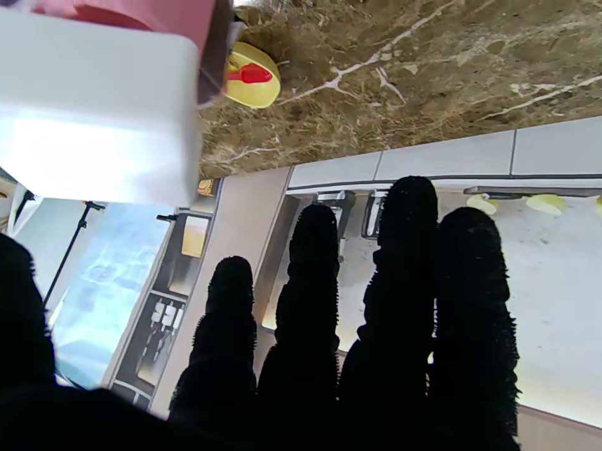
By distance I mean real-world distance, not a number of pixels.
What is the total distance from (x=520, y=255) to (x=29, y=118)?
0.57 m

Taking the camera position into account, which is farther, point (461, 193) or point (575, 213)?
point (461, 193)

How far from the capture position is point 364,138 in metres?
0.58

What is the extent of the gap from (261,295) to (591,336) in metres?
0.55

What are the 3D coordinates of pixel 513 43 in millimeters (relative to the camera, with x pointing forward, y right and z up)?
(362, 214, 184)

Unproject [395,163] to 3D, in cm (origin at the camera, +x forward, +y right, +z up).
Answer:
(65.8, 17.5, 11.5)

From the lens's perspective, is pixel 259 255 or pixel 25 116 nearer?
pixel 25 116

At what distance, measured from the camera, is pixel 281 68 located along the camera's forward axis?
0.46m

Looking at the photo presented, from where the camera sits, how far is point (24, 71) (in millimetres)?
81

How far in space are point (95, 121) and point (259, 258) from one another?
0.73 m

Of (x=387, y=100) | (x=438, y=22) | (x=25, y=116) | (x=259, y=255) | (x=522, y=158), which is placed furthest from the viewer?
(x=259, y=255)

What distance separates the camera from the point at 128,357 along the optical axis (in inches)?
35.58

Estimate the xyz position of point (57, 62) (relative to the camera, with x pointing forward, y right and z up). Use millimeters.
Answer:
(85, -63, 42)

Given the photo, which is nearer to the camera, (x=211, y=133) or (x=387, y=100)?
(x=387, y=100)

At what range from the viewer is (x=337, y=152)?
641 mm

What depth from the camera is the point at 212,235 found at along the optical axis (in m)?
0.92

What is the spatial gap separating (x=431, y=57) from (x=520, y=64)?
92mm

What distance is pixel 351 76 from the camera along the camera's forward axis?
0.45 meters

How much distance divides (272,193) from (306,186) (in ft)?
0.35

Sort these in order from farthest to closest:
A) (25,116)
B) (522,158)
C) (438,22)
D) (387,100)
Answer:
1. (522,158)
2. (387,100)
3. (438,22)
4. (25,116)

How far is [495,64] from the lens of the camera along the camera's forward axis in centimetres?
39.1

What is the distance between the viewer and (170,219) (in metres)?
1.05
